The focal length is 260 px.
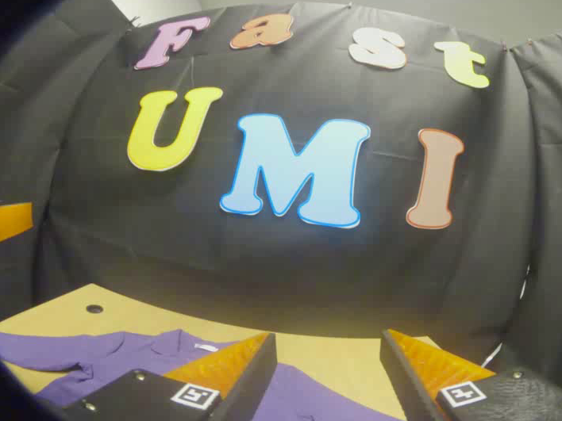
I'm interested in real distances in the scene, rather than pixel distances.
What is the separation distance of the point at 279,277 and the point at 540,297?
1.851 feet

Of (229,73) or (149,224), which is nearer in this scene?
(229,73)

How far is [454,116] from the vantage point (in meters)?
0.33

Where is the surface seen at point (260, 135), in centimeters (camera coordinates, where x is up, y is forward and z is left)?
(14.9, 43.5, 4.0)

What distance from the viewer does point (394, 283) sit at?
45.1 cm

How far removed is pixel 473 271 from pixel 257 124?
1.758 feet

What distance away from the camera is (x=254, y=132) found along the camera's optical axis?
17.15 inches

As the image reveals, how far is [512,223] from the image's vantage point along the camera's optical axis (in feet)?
1.11

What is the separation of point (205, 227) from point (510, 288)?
2.234 ft

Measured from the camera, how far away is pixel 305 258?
1.577ft

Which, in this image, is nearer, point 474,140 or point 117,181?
point 474,140

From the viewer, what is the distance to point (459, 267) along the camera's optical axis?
408 millimetres

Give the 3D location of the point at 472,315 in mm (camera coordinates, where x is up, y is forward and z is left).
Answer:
(-267, 397, -411)

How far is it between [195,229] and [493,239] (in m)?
0.62

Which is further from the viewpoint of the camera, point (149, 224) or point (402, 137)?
point (149, 224)

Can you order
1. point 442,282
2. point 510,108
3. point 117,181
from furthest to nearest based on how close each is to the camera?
point 117,181 > point 442,282 > point 510,108

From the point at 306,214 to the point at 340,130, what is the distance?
0.586ft

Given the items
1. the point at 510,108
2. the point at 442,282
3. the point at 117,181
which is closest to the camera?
the point at 510,108

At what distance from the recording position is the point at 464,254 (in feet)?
1.31

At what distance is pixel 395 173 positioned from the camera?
39.2cm

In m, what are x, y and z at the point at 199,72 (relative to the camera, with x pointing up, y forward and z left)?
(0.304, 0.416, 0.175)

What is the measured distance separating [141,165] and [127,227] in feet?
0.62

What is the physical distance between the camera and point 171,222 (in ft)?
1.77
